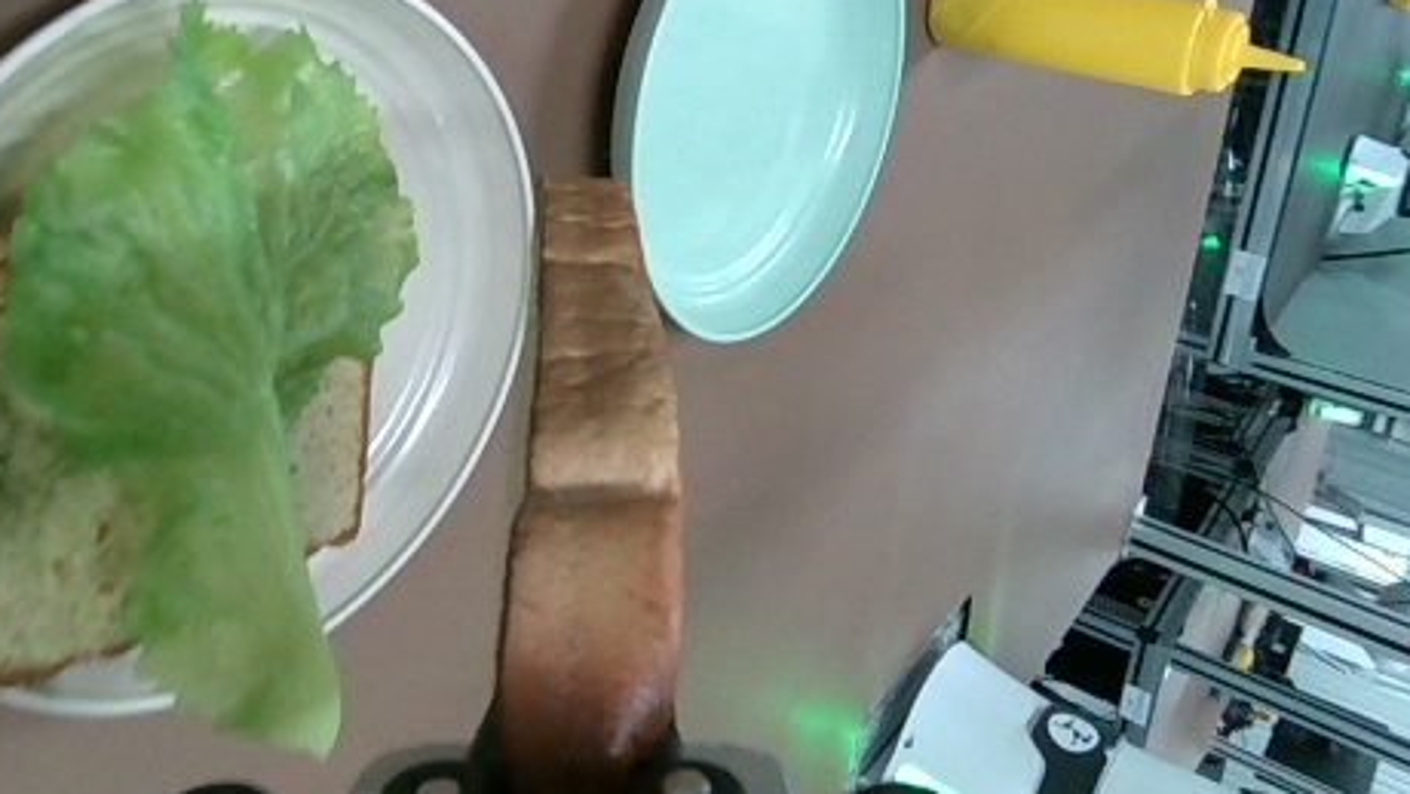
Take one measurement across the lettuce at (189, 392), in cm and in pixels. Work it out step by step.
Physical size ≈ 14.7 cm
Opposite edges: (143, 668), (248, 42)
Size in the image = √((248 - 143)² + (668 - 42)²) = 635 px
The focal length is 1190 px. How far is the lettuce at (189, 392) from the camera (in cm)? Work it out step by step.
Distance from the camera = focal length × physical size / size in the image = 1190 × 14.7 / 635 = 27.5 cm
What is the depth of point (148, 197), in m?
0.251
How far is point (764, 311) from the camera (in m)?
0.539
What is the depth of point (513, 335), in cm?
39.8
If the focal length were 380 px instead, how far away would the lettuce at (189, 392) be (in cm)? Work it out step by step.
Distance from the camera = focal length × physical size / size in the image = 380 × 14.7 / 635 = 8.8 cm
